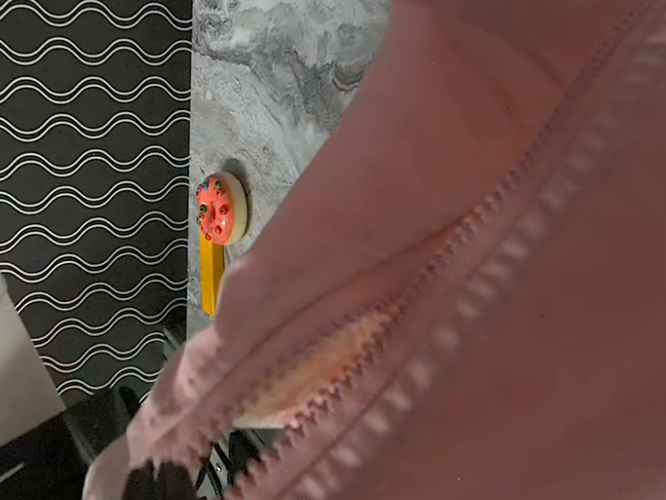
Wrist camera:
What's the camera depth reading for the spot at 142,74 in millimetres? Answer in a sentence.
Answer: Relative to the camera, the spot at 142,74 sits at a depth of 599 millimetres.
Does the camera see the spot at 95,253 at a greater distance than the spot at 254,159?
Answer: yes
Report the depth value at the spot at 222,28. In millimetres, please. Answer in a sentence.
Answer: The spot at 222,28 lies at roughly 511 millimetres from the camera.
